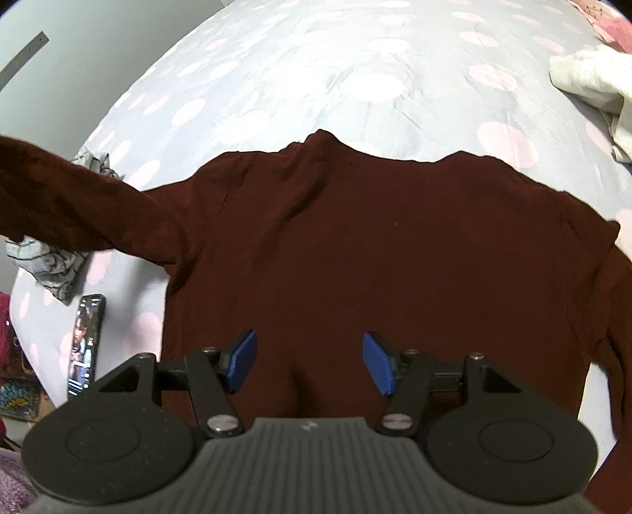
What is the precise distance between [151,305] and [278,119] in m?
0.27

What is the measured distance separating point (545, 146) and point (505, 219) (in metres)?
0.13

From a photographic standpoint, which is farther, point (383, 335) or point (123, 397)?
point (383, 335)

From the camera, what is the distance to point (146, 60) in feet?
3.27

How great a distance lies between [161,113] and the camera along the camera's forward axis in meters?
0.48

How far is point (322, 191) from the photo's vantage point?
265 mm

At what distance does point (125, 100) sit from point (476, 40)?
0.94m

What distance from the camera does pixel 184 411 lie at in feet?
0.66

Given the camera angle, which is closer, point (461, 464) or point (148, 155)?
point (461, 464)

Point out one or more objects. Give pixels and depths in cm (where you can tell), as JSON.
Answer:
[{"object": "maroon sleeve", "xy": [79, 206]}, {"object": "slim black phone", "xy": [85, 344], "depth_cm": 29.7}]

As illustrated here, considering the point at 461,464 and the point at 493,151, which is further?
the point at 493,151

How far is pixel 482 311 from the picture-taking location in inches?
7.30

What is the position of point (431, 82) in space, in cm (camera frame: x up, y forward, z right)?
(23.6, 30.1, 15.2)

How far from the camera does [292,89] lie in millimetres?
369

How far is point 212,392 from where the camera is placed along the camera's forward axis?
6.9cm

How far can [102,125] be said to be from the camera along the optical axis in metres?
0.65

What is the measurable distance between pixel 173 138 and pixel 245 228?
0.28 meters

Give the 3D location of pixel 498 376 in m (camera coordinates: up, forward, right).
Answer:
(-0.033, 0.073, 0.057)
